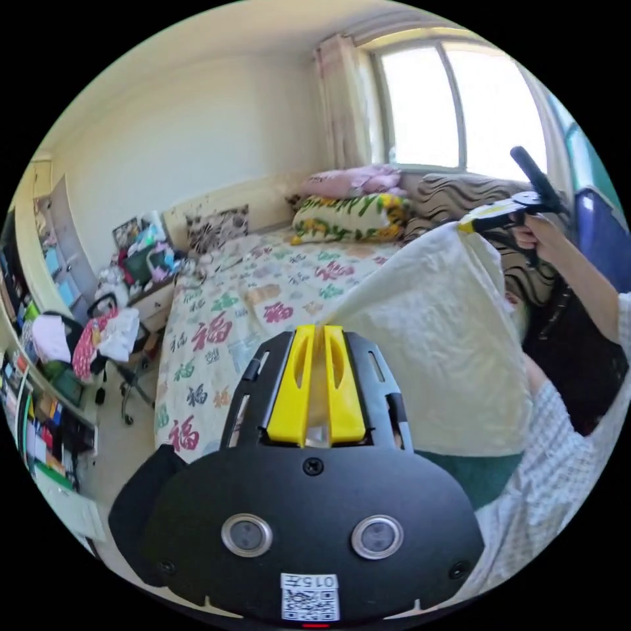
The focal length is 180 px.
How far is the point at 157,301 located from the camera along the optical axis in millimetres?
1364

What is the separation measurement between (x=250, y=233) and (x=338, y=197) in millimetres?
1124

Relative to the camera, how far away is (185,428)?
1.414ft

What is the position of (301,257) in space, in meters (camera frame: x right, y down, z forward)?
(-0.119, -0.453, 1.234)

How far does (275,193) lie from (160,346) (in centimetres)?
204.8

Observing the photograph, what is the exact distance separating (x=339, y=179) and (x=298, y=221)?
1.785 feet

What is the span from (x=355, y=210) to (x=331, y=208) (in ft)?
0.753

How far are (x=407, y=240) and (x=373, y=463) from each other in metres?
1.502

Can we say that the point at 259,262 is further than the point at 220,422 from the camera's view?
Yes

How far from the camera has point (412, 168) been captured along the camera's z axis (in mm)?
1166

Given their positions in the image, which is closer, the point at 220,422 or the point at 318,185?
the point at 220,422

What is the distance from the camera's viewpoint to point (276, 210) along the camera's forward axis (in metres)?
1.927

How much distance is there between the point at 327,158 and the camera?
1.728 metres

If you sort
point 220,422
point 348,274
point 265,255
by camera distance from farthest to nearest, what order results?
point 265,255 → point 348,274 → point 220,422

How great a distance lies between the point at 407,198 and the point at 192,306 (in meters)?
1.810

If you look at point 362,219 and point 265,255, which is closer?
point 362,219

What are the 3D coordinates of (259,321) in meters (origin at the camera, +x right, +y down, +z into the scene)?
(-0.254, -0.004, 0.767)

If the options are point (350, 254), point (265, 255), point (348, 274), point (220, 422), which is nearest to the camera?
point (220, 422)

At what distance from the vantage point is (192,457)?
14.37 inches

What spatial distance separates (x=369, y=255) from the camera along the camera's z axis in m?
1.145

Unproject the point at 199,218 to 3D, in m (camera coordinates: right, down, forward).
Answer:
(-1.211, -1.057, 1.469)

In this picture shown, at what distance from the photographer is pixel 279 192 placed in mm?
1856

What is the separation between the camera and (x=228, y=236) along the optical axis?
1.596 m
